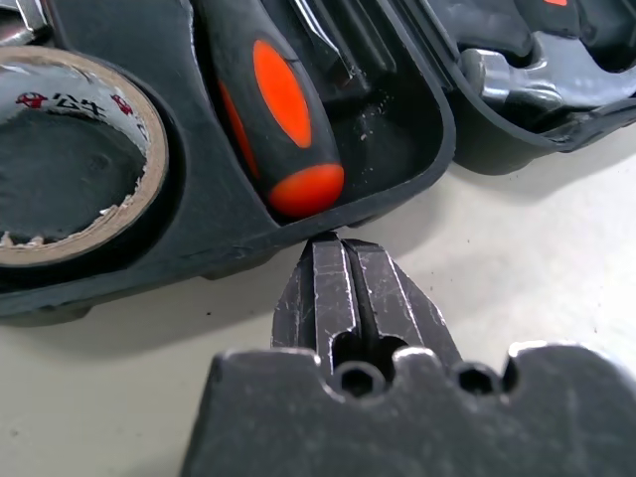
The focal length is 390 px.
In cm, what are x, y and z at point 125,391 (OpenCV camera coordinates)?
(-4.6, 3.9, 9.7)

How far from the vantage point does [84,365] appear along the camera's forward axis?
0.318 ft

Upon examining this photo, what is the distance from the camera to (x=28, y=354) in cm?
9.5

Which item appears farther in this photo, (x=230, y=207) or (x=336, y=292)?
(x=230, y=207)

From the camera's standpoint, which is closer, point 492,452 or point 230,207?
point 492,452

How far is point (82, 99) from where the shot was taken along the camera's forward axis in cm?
10.4

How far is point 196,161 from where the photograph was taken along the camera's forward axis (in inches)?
3.98

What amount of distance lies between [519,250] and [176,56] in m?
0.13

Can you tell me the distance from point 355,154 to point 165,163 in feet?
0.20

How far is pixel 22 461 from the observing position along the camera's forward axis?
0.281 feet

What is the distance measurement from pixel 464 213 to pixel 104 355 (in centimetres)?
11.9

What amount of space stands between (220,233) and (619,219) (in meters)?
0.16

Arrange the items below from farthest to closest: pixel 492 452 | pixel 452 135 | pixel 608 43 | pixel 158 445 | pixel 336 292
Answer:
pixel 608 43, pixel 452 135, pixel 158 445, pixel 336 292, pixel 492 452

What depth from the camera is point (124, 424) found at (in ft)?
0.31

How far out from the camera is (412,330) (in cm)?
6.5

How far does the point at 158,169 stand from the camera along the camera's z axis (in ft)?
0.30

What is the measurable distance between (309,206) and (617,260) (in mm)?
126

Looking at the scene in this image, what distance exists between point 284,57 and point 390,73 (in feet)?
0.12

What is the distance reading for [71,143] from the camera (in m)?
0.10

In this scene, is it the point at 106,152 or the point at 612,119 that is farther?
the point at 612,119

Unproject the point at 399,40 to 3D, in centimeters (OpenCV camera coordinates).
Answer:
(2.8, -6.2, 12.5)

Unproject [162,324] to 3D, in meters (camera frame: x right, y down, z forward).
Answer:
(-0.040, 0.024, 0.105)

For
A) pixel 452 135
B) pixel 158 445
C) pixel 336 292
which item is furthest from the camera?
pixel 452 135
